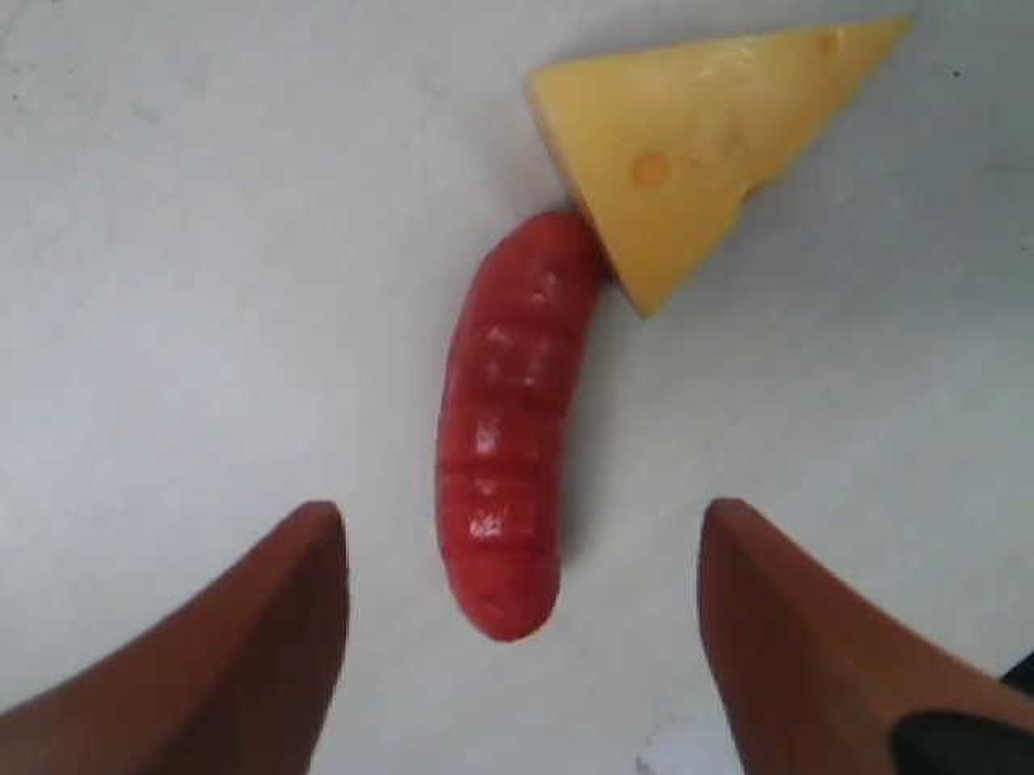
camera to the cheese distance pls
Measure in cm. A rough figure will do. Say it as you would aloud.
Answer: Fifteen centimetres
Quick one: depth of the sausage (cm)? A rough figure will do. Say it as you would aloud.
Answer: Sixteen centimetres
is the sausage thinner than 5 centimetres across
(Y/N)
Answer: Y
